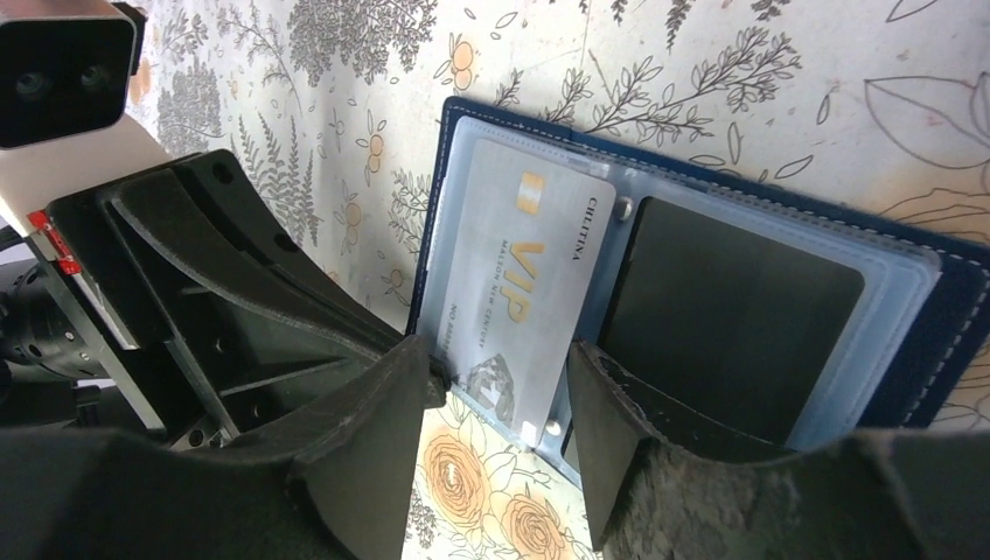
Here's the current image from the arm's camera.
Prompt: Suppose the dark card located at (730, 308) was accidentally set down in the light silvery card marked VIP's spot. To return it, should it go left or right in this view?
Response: right

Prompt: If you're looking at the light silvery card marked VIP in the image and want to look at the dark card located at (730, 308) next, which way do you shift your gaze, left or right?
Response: right

